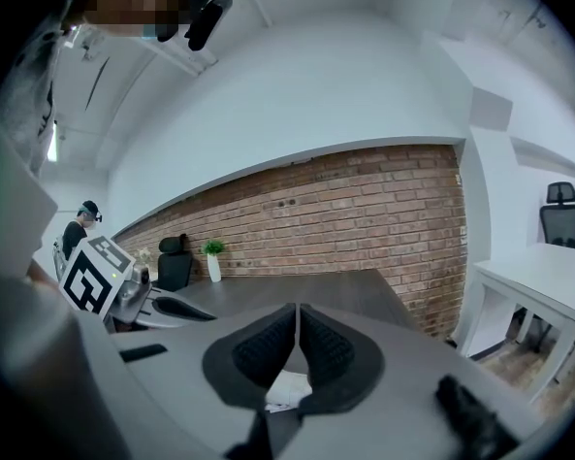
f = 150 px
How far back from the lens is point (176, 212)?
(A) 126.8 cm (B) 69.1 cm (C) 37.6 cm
A
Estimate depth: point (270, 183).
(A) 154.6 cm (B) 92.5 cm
B
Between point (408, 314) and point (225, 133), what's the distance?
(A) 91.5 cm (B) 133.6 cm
B
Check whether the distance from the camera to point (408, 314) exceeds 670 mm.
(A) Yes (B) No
B
